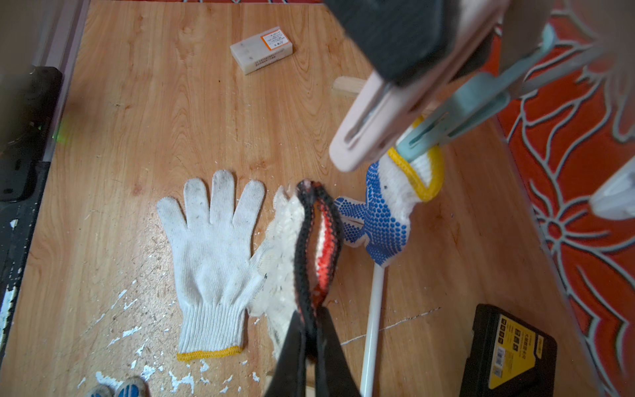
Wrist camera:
Which side of the clipped dotted glove at pixel 381,217 is its near side to the gripper, left or right, as the camera sees it? Answer: Left
A hand sweeping in sideways from the right side of the frame would come level with which one first, the pink clip at pixel 369,126 or the teal clip at pixel 470,103? Answer: The teal clip
If both were identical tools, which would look smaller to this wrist camera, the pink clip at pixel 369,126 or the clipped dotted glove at pixel 381,217? Answer: The clipped dotted glove
If the robot pushed the teal clip at pixel 470,103 sideways toward the pink clip at pixel 369,126, would it push to the left or right, as seen by the camera? Answer: Left
